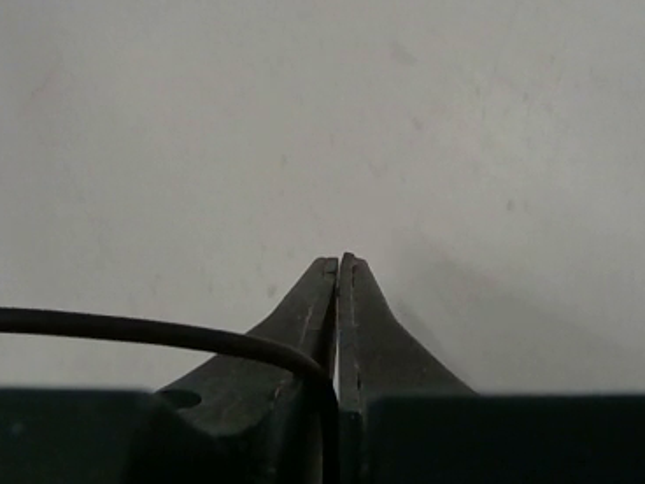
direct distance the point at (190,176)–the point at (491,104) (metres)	0.107
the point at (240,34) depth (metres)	0.245
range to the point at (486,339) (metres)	0.161
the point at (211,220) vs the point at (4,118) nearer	point at (211,220)
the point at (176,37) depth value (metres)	0.266
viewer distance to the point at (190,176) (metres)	0.236
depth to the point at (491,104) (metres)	0.179
